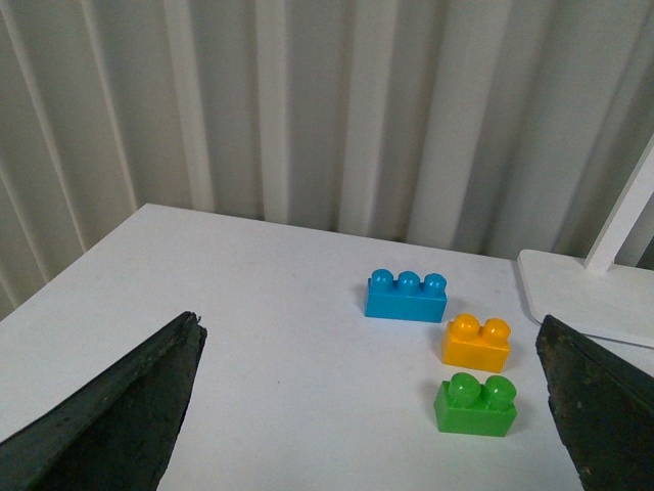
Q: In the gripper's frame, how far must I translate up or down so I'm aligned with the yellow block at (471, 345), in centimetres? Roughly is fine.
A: Down 23 centimetres.
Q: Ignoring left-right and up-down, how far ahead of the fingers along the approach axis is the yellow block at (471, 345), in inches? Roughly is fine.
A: About 10 inches.
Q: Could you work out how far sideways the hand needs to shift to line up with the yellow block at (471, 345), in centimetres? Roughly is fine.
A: Right 14 centimetres.
